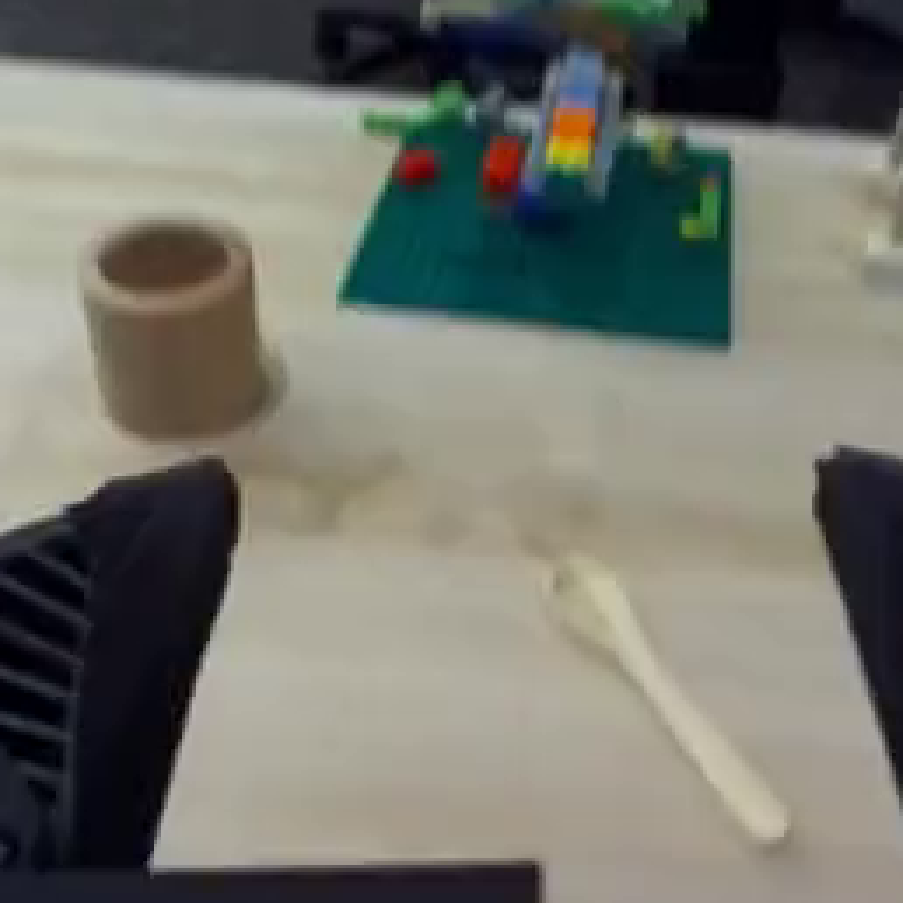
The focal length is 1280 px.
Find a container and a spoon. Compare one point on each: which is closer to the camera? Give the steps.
Container: pixel (169, 327), depth ≈ 42.3 cm
Spoon: pixel (663, 691), depth ≈ 37.6 cm
Comparison: 37.6 < 42.3
Closer to the camera: spoon
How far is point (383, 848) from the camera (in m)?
0.338
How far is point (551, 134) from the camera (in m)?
0.501
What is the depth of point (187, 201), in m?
0.579
